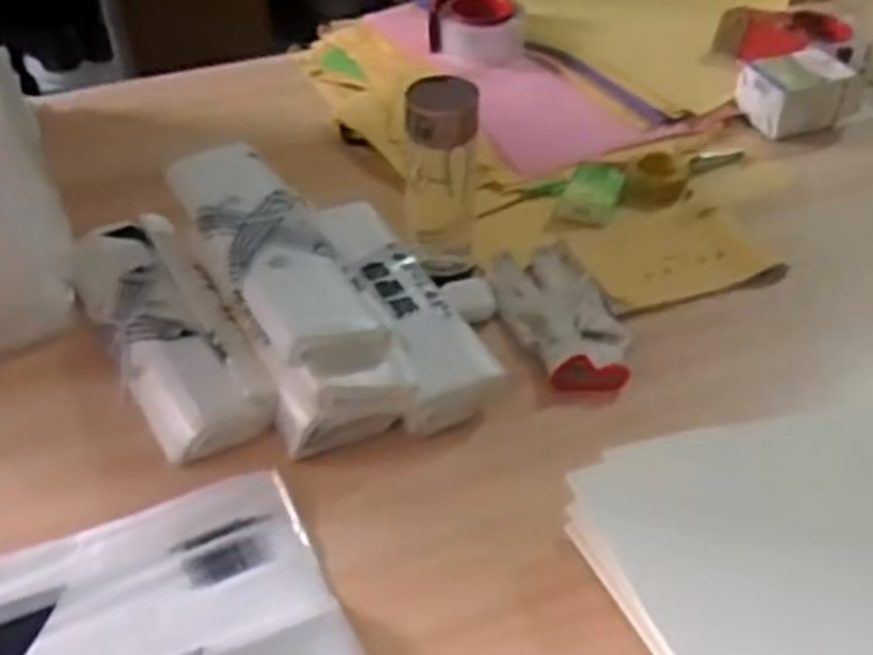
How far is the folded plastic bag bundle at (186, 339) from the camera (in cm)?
88.0
